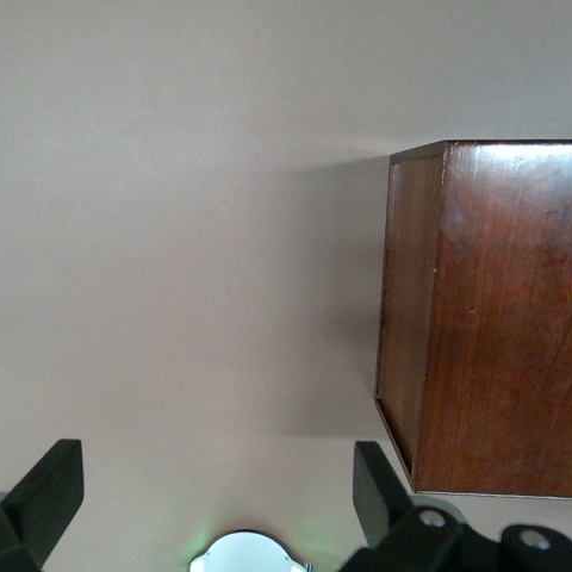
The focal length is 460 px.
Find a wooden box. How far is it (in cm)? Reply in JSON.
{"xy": [510, 316], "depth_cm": 42.0}
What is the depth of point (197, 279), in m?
0.65
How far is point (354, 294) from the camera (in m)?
0.64
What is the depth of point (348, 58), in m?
0.57
